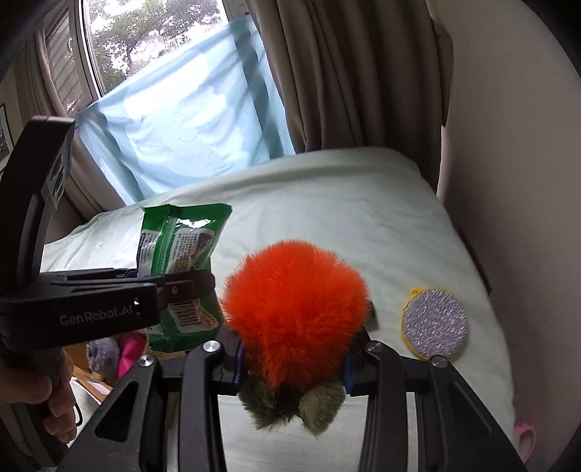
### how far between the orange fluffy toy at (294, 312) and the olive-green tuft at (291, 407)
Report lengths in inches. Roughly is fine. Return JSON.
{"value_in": 2}

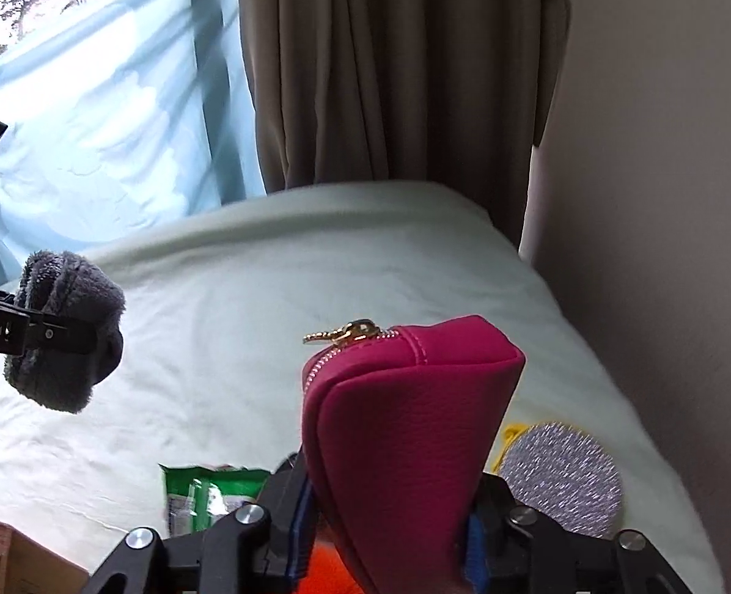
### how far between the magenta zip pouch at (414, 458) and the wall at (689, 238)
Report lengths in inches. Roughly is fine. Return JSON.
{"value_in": 19}

